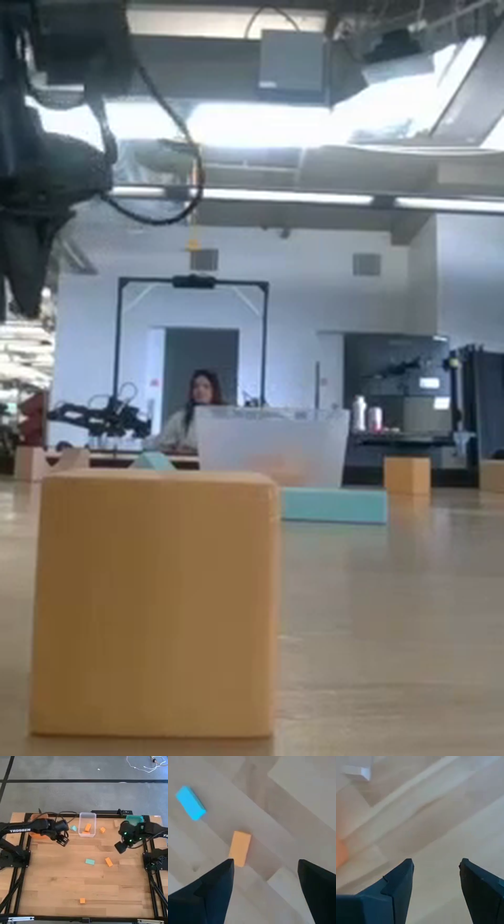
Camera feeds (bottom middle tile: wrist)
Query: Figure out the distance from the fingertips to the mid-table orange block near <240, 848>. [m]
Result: 0.168
